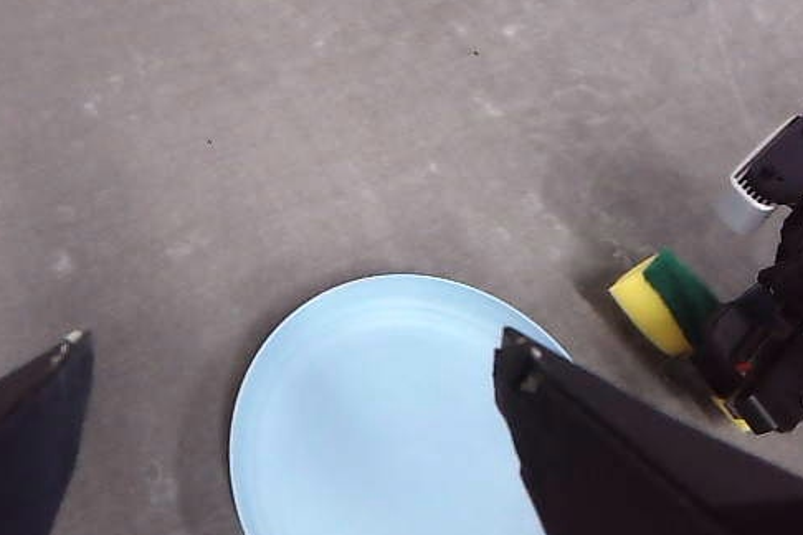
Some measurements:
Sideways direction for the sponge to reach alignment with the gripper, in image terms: left.
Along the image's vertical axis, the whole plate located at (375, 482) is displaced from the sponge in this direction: down.
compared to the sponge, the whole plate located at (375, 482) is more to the left in this shot.
